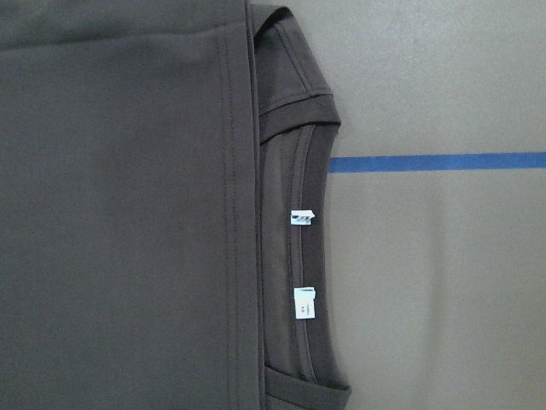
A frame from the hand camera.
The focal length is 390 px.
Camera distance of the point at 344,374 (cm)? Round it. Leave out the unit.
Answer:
25
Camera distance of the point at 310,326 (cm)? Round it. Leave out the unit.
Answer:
25
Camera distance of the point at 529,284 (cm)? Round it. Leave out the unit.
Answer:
24
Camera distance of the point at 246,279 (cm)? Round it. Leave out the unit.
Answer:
25
